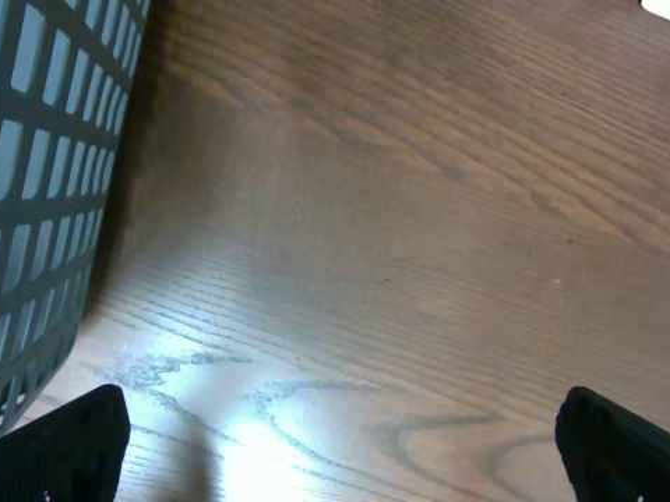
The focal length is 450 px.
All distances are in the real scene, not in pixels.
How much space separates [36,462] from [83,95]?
0.181 m

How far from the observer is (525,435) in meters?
0.404

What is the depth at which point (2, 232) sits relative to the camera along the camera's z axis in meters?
0.155

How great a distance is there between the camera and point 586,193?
1.272 ft

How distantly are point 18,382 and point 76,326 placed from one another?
0.108 meters

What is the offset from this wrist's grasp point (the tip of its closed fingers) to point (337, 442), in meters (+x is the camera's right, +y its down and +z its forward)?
(0.002, 0.125, 0.279)

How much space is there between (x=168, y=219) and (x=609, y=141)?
36.9 centimetres

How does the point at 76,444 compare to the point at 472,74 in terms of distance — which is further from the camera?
the point at 472,74

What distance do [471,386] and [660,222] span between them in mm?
228

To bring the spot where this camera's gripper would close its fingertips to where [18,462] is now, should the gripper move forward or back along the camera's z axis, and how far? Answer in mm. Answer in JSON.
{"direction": "back", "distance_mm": 26}

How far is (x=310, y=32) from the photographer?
0.334 meters

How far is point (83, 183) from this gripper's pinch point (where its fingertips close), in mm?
205

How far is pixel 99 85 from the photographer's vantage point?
0.741 ft

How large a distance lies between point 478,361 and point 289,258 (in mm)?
185

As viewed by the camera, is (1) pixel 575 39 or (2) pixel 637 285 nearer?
(1) pixel 575 39

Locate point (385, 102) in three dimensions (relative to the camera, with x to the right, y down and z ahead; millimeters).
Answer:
(39, -115, 349)

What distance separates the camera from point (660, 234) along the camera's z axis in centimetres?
40.5

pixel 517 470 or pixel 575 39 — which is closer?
pixel 575 39

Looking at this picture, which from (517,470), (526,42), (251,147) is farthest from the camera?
(517,470)

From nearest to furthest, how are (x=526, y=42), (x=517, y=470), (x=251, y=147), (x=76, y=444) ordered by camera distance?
(x=76, y=444)
(x=251, y=147)
(x=526, y=42)
(x=517, y=470)

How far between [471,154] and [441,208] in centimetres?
5.0

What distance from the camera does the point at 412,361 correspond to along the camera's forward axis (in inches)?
14.86

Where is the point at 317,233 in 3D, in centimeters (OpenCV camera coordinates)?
(-1.3, -1.3, 35.2)

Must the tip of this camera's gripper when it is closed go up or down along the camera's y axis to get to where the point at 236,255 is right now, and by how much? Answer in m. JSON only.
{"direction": "up", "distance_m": 0.030}

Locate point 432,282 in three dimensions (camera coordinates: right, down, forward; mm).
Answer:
(80, 26, 372)

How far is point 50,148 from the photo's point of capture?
0.181m

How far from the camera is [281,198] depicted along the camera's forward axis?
1.129 ft
